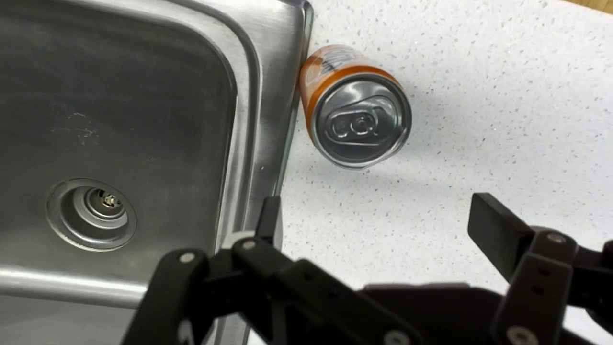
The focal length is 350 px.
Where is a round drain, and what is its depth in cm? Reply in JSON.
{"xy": [90, 211], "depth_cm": 49.5}
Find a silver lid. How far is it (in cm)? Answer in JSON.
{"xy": [360, 123], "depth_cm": 18.6}
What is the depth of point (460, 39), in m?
0.269
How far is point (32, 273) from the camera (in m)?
0.495
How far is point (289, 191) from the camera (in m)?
0.328
